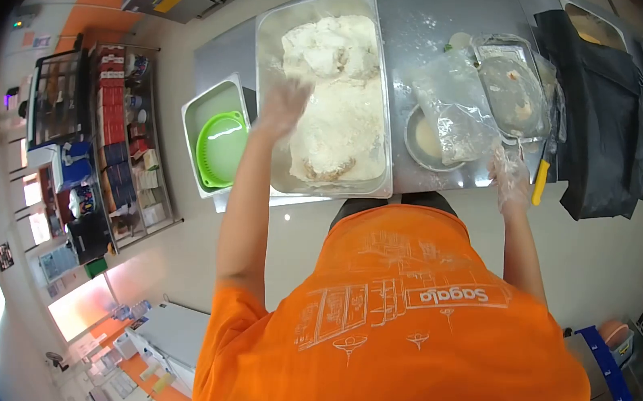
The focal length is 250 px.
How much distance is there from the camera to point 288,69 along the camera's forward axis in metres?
0.661

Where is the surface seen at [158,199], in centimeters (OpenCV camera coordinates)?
(-166.6, -3.1, 212.7)

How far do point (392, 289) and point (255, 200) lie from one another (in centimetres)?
26.2

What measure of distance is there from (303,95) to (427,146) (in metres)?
0.361

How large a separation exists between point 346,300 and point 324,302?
24 millimetres

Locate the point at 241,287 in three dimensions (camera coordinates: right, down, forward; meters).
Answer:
(-0.127, 0.135, 0.355)

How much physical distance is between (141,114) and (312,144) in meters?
2.274

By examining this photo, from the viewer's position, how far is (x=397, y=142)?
2.155 feet

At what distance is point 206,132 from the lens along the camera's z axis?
70.6 cm

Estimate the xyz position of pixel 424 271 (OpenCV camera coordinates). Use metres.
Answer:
(0.123, 0.084, 0.270)

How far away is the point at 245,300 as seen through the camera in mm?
328

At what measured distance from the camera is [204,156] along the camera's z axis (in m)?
0.753

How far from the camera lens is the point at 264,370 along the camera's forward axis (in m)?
0.194

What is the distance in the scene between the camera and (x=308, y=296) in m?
0.272

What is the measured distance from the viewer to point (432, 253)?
0.315 meters

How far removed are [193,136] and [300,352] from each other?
74.7 centimetres

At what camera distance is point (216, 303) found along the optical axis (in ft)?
1.117
